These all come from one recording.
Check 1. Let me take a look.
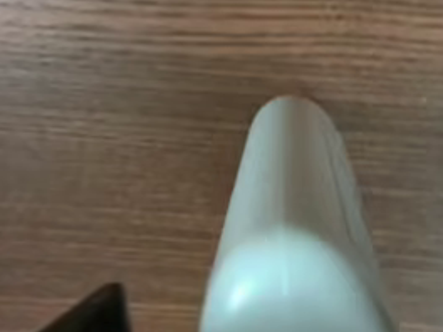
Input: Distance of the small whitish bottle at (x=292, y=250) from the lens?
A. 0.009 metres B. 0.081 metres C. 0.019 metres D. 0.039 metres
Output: B
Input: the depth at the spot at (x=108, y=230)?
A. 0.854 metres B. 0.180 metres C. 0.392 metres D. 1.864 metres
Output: B
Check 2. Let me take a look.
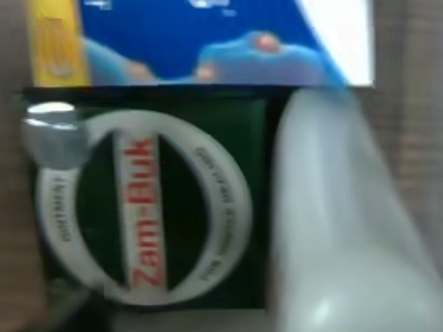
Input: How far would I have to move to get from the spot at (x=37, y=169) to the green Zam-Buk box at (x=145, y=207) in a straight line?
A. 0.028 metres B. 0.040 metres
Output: A
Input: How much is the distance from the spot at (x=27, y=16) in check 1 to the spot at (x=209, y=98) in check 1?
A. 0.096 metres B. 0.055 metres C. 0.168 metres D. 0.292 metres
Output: B
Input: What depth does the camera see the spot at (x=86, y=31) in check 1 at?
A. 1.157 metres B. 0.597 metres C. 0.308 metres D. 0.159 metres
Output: D
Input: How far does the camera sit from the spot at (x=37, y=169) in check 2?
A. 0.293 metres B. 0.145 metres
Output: B
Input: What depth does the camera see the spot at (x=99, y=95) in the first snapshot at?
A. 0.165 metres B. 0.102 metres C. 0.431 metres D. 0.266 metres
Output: A
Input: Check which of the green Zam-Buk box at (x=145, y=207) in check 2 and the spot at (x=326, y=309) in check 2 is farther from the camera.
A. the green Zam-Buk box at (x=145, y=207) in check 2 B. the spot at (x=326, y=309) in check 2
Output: A
